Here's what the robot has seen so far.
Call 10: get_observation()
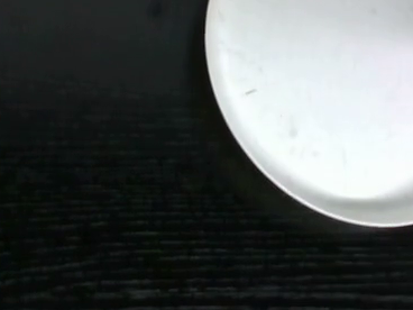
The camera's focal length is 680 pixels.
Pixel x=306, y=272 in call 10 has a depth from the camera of 36 cm.
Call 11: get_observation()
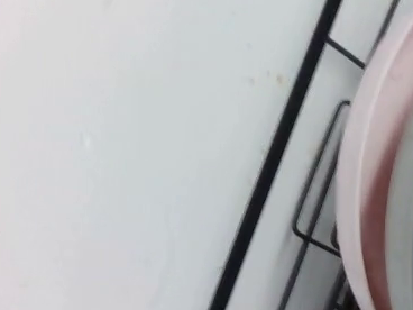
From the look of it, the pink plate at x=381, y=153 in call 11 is 24 cm from the camera.
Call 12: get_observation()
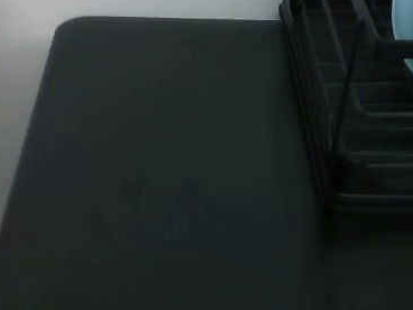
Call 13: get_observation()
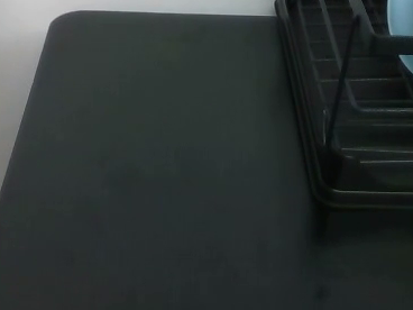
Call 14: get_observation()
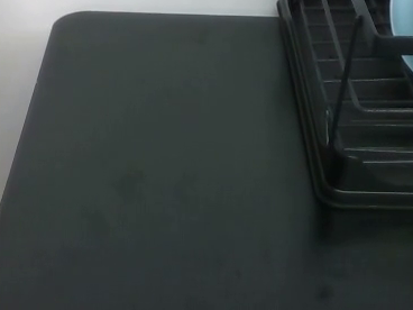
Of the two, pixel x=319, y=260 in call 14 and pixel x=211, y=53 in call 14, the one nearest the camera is pixel x=319, y=260 in call 14.
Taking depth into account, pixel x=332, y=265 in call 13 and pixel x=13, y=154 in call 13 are 25 cm apart.
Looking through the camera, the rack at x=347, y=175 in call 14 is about 47 cm away.
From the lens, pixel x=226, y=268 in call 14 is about 43 cm away.
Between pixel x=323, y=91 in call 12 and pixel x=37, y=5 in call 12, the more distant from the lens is pixel x=37, y=5 in call 12.
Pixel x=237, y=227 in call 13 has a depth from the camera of 45 cm.
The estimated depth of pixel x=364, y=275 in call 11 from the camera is 24 cm.
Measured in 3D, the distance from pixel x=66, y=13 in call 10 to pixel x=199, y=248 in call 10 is 14 cm.
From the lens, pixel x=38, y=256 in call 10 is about 33 cm away.
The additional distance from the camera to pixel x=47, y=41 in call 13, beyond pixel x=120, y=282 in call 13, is 22 cm.
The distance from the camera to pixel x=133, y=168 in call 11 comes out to 34 cm.
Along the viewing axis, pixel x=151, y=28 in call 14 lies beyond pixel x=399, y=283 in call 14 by 24 cm.
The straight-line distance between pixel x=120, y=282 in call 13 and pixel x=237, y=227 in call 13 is 9 cm.
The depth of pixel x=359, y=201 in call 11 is 24 cm.
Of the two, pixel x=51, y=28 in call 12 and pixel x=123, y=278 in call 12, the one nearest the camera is pixel x=123, y=278 in call 12.
